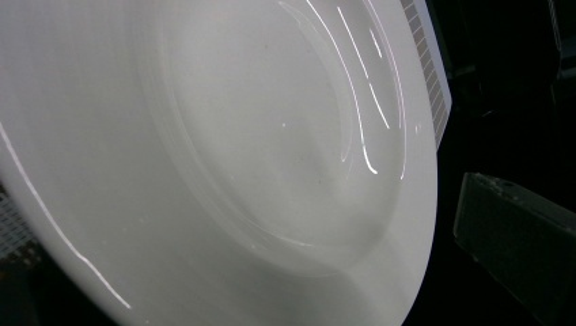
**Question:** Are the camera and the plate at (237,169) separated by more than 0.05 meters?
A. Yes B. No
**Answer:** A

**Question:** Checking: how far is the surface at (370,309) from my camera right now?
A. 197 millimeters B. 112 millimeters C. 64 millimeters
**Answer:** B

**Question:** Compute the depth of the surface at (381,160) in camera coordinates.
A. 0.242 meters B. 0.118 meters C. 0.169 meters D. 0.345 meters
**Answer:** C

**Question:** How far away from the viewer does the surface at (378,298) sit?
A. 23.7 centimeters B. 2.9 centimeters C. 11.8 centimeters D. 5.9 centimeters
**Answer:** C

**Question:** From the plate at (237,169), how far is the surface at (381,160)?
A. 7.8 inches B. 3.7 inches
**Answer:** B

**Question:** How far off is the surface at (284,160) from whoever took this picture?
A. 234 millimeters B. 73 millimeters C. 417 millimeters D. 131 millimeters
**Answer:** D

